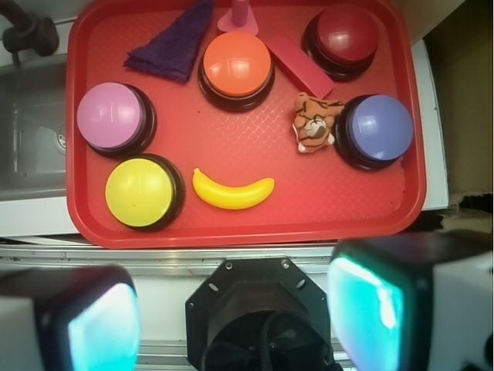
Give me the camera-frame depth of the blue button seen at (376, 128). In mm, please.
I'd estimate 258 mm.
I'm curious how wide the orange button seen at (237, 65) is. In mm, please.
It's about 71 mm across.
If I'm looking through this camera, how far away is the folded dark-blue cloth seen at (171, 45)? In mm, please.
Estimated at 283 mm.
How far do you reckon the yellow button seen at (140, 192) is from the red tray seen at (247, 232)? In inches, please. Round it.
5 in or so.
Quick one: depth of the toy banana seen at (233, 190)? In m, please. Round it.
The depth is 0.27 m.
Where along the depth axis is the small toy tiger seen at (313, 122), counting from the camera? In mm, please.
About 262 mm.
